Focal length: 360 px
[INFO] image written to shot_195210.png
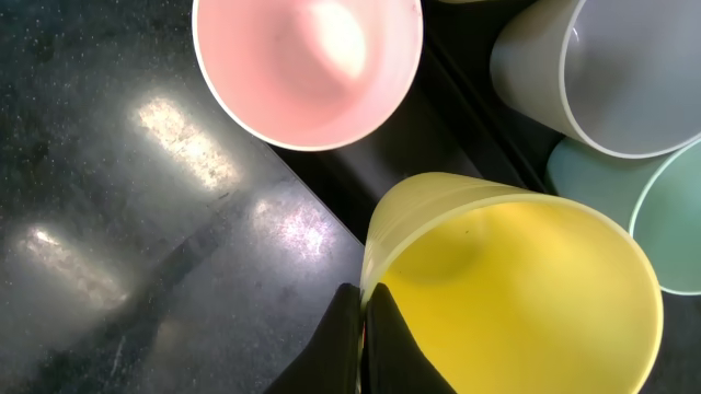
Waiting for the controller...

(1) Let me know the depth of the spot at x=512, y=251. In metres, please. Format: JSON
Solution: {"answer_m": 0.144}
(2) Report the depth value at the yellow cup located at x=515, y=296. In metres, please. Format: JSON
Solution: {"answer_m": 0.138}
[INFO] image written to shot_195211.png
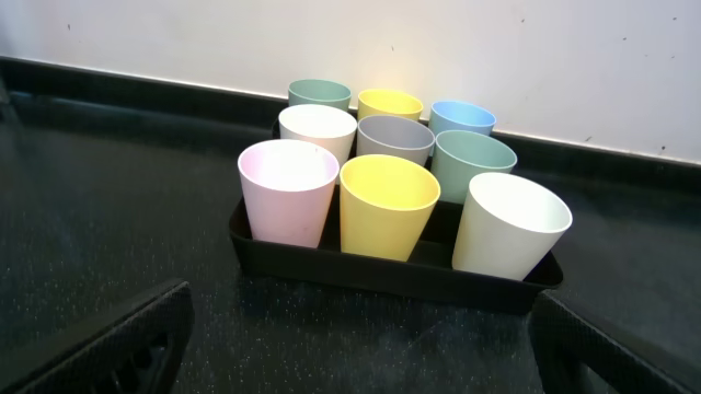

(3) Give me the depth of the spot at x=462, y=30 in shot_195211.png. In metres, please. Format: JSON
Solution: {"answer_m": 0.416}
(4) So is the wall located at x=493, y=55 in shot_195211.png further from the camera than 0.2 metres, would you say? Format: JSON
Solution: {"answer": true}
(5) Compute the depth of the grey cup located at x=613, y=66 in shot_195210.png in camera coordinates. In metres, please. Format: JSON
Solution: {"answer_m": 0.176}
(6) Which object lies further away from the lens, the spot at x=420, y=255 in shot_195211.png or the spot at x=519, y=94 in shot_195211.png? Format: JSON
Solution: {"answer": "spot at x=519, y=94 in shot_195211.png"}
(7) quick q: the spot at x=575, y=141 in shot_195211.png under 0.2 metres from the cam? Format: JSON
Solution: {"answer": false}
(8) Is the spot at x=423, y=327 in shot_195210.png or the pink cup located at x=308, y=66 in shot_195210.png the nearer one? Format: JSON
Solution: {"answer": "spot at x=423, y=327 in shot_195210.png"}
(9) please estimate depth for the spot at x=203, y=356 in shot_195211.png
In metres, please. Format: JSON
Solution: {"answer_m": 0.232}
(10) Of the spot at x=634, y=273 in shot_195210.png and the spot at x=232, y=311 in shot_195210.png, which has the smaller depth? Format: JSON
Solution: {"answer": "spot at x=634, y=273 in shot_195210.png"}
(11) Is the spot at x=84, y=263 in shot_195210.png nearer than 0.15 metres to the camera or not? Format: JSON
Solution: {"answer": false}
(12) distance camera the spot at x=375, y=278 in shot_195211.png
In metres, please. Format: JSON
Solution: {"answer_m": 0.275}
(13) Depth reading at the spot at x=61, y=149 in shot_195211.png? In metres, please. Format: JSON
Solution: {"answer_m": 0.413}
